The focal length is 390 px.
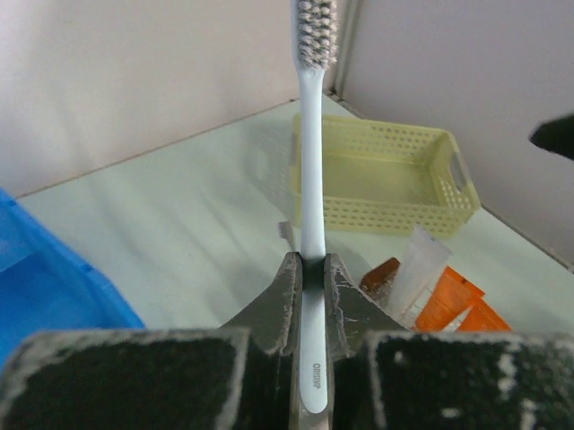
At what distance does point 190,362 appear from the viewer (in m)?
0.034

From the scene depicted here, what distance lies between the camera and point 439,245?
38.0 cm

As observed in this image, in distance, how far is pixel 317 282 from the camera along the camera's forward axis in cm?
11.3

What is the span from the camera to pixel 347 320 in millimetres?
82

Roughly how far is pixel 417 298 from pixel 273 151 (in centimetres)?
41.4

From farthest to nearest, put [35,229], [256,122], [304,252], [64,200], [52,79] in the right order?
[256,122] > [64,200] > [52,79] > [35,229] > [304,252]

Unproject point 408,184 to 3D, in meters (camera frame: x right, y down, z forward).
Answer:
(0.230, -0.058, 0.711)

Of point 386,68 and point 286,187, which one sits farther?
point 386,68

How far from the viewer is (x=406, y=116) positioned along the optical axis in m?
0.832

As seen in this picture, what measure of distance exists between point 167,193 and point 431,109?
1.777 ft

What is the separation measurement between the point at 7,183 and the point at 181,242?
11.01 inches

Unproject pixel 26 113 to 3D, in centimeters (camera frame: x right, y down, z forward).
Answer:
(-36.2, -14.2, 57.0)

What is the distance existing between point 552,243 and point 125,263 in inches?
29.22

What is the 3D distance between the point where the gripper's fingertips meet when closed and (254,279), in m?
0.412

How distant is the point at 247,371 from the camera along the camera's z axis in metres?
0.037

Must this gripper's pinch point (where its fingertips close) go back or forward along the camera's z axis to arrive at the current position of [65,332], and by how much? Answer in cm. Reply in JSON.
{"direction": "back", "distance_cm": 11.2}

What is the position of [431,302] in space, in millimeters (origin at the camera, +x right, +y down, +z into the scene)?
(162, 98, 418)

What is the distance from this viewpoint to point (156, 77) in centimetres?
65.5

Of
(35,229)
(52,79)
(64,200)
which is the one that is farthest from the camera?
(64,200)

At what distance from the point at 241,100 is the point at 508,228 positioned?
0.572 m

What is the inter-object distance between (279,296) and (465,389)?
0.235ft

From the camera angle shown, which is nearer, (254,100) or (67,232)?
(67,232)

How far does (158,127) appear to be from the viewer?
71.6 cm

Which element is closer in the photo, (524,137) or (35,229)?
(35,229)

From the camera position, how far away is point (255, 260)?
0.573 metres

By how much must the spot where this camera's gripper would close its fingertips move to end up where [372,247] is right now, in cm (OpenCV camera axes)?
(12.4, 3.2, 45.3)

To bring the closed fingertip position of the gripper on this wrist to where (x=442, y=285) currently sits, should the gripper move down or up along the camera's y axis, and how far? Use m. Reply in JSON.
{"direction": "down", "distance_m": 0.056}
